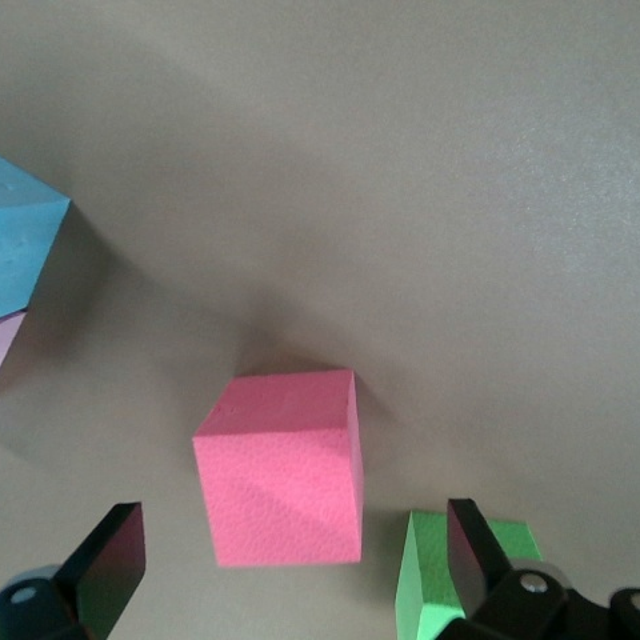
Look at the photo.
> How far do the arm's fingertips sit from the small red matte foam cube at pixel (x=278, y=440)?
1.1 inches
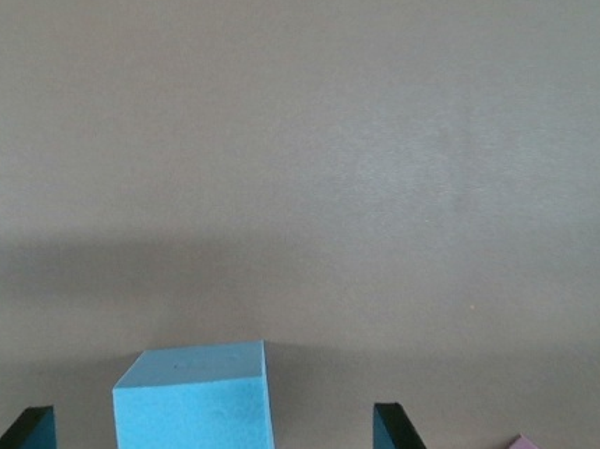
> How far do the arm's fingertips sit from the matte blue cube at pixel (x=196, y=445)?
2.0 inches
